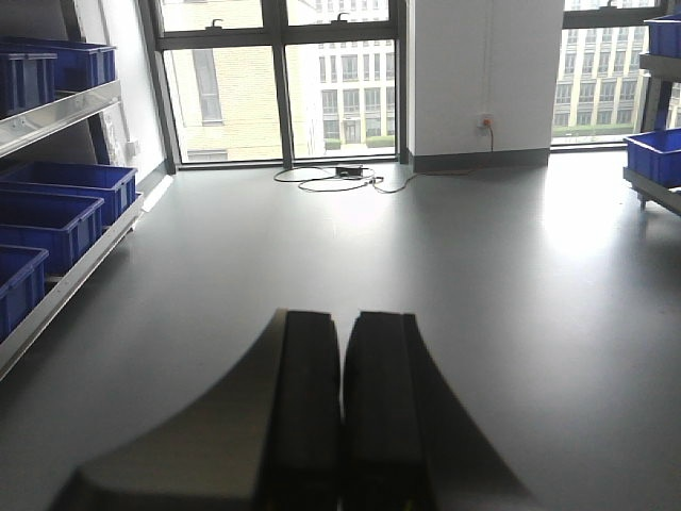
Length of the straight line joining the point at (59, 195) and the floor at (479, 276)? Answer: Approx. 167.2 centimetres.
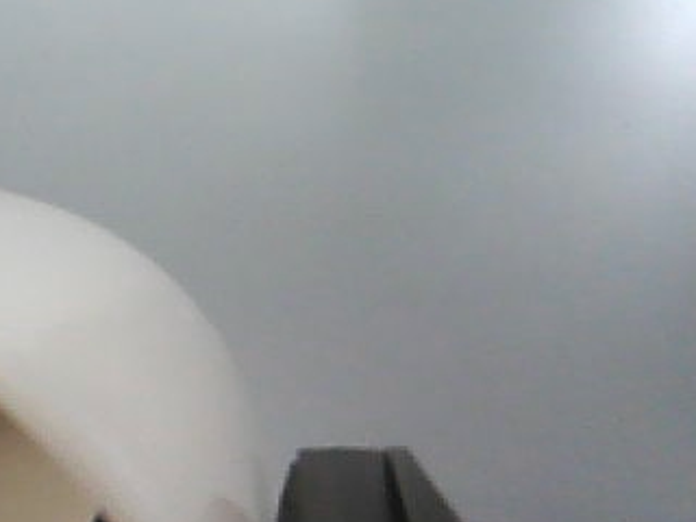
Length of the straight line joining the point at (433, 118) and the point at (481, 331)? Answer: Approx. 37.4 centimetres.
